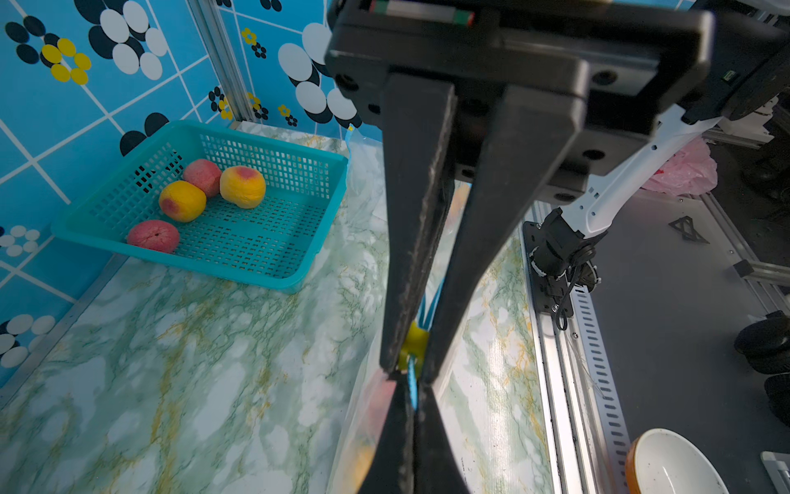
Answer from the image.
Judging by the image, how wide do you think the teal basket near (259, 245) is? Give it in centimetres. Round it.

approx. 35 centimetres

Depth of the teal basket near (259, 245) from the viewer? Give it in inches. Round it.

approx. 20 inches

